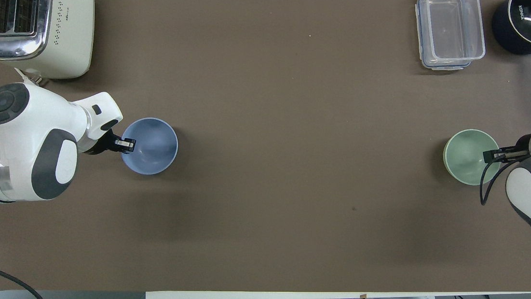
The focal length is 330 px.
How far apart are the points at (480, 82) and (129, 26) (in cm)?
94.8
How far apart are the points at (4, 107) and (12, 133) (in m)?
0.038
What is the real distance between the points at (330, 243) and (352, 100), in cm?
36.8
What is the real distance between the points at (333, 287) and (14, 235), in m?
0.803
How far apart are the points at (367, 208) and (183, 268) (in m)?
0.480
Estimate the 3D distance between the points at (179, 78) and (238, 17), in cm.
22.9
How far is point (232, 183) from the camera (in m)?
0.842
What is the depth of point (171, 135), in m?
0.836
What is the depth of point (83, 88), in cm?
87.6
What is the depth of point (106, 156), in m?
0.847
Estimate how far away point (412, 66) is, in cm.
87.7
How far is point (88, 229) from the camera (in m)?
0.824
